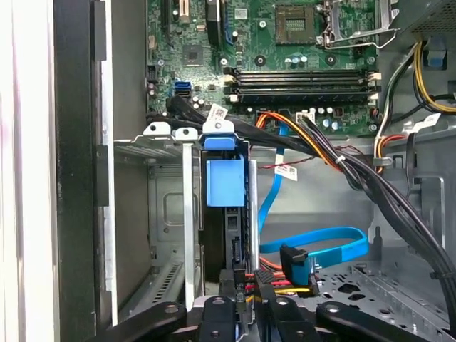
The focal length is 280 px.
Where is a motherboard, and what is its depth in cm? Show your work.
Location: (249, 57)
Edge pixels: (147, 68), (376, 68)
Span in the image = 376 − 147 = 229 px
True span ≈ 24.1 cm
Depth = focal length × true span ÷ span in the image = 280 × 24.1 ÷ 229 = 29.5 cm
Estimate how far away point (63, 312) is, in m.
0.140
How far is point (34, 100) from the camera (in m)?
0.317
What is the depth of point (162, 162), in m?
0.309
